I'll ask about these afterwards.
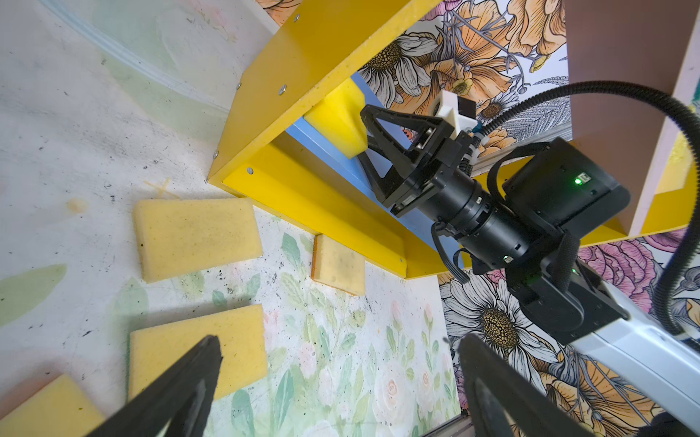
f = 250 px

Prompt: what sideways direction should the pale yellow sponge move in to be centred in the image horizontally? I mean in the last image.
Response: right

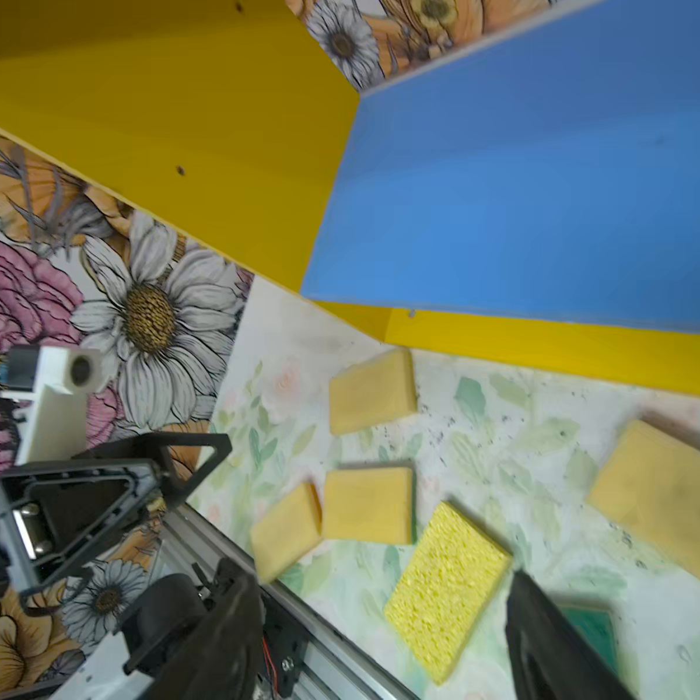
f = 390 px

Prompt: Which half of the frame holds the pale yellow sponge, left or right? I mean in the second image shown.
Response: right

